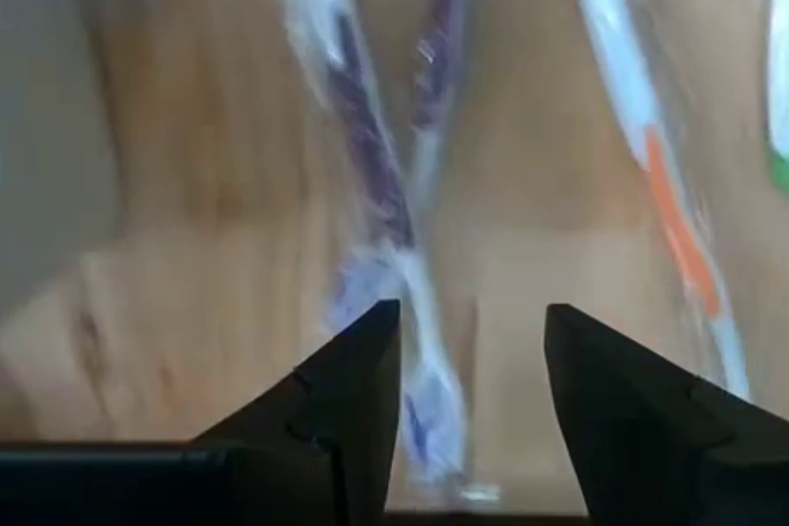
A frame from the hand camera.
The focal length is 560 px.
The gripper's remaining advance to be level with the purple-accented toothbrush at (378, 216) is 61 mm.
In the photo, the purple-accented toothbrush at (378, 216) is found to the left of the gripper.
